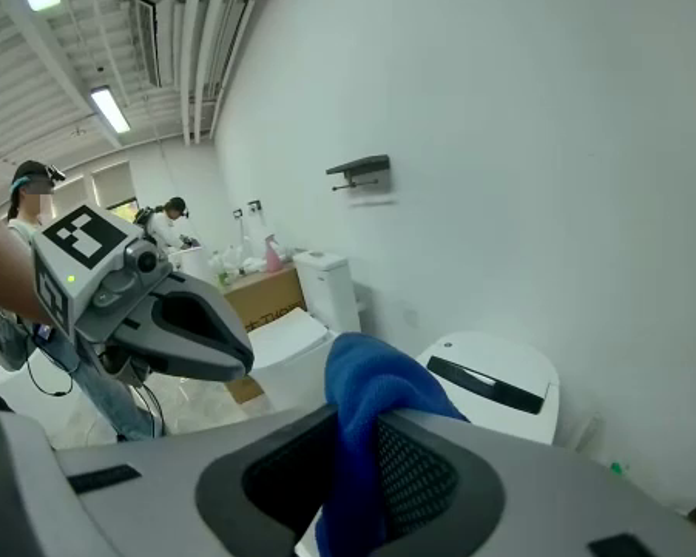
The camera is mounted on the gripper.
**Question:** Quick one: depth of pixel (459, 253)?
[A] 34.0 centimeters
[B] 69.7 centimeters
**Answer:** [B]

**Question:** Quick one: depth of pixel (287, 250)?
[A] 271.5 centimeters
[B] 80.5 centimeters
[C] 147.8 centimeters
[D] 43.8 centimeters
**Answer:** [C]

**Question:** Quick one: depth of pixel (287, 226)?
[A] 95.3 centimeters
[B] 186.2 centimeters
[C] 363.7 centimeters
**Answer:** [B]

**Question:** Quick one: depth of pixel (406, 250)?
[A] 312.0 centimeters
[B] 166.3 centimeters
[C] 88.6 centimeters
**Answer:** [C]

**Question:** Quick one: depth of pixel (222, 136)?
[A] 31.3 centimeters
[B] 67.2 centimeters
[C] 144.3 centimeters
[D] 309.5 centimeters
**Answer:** [D]

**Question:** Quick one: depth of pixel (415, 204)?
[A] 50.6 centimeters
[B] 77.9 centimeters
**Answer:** [B]

